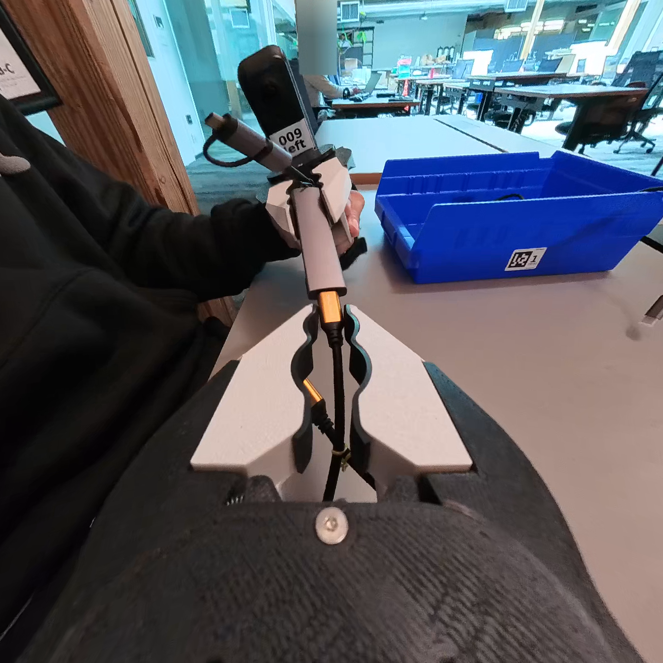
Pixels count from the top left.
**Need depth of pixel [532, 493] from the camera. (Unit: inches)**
2.3 in

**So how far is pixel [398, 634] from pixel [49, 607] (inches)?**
11.0 in

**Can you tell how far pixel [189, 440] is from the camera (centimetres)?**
6.8 cm

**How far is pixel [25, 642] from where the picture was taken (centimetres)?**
17.6 cm

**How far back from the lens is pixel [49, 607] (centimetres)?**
18.3 cm

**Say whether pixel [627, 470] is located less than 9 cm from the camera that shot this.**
No

